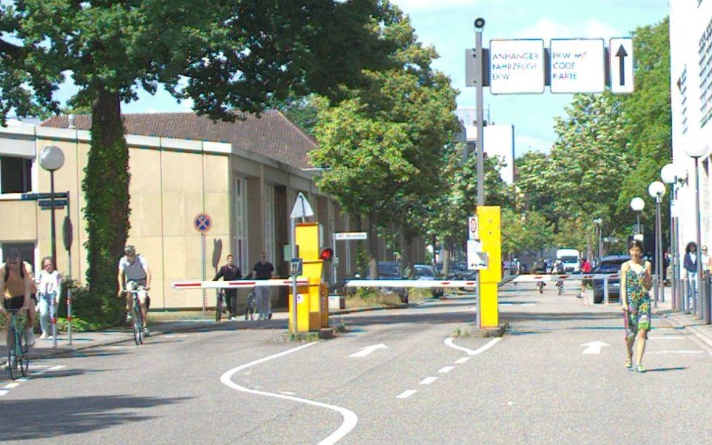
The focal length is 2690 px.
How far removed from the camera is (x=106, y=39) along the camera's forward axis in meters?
56.7

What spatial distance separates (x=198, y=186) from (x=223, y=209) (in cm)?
113

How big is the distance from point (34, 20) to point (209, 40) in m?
3.59

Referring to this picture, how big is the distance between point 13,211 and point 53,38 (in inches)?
963

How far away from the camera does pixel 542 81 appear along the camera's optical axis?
167 feet

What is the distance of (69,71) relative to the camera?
56.0 meters

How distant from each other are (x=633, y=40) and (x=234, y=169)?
2979 centimetres

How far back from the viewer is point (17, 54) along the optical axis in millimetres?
58147

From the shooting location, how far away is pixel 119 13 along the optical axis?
56595 mm

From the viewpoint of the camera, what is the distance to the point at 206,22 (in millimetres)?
56669

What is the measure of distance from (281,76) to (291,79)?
277mm

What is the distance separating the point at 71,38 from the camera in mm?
55601

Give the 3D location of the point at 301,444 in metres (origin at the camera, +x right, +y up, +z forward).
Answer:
(-0.44, -1.81, 22.14)

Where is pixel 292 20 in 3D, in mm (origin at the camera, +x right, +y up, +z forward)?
(-1500, 4735, 63880)

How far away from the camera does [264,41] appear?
63.6m

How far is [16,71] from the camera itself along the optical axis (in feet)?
183

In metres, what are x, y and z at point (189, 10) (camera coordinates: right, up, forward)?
(-3.47, 4.40, 56.50)
